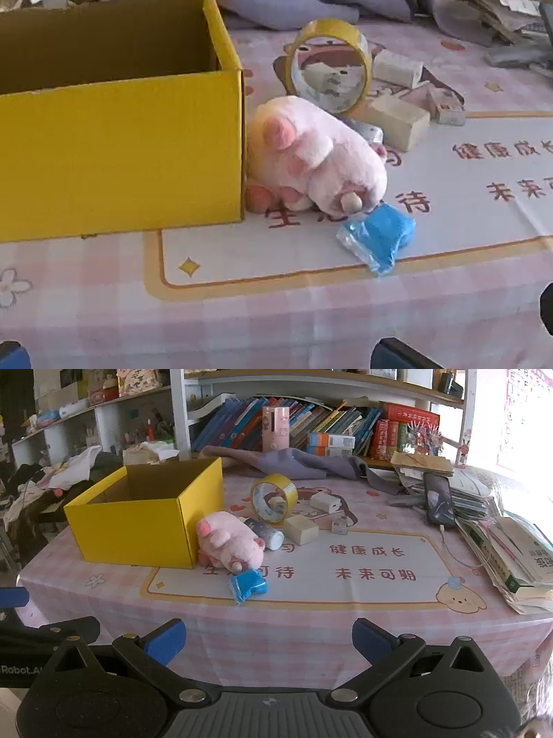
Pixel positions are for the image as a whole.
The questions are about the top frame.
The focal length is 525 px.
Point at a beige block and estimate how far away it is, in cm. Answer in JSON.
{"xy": [398, 123], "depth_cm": 44.4}
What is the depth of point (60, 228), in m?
0.37
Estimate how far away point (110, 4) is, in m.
0.47
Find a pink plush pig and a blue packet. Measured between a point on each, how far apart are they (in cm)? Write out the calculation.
Pink plush pig: at (314, 158), depth ~ 34.5 cm
Blue packet: at (377, 236), depth ~ 33.9 cm
Gap in the image plane ~ 6.7 cm
Depth gap = 34.5 - 33.9 = 0.6 cm
Total distance = sqrt(gap in the image plane**2 + depth gap**2) = sqrt(6.7**2 + 0.6**2) = 6.7 cm
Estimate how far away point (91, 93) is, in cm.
30.4
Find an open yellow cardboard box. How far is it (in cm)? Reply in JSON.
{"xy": [68, 134], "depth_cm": 32.1}
